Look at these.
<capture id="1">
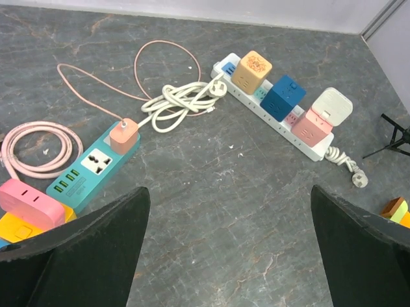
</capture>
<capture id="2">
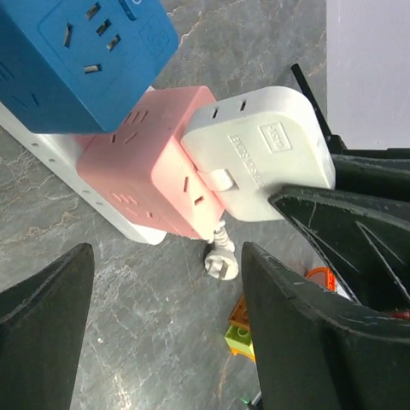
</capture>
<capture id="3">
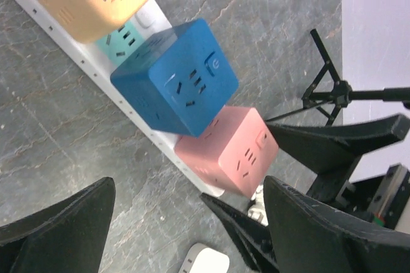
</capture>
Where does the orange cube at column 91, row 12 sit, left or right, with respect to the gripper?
Left

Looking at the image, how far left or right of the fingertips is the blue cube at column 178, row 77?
Left 0.6 centimetres

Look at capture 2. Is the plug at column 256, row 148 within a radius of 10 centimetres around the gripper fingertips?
Yes

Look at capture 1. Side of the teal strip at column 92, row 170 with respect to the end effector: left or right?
Left

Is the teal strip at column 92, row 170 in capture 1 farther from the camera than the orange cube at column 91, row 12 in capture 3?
Yes

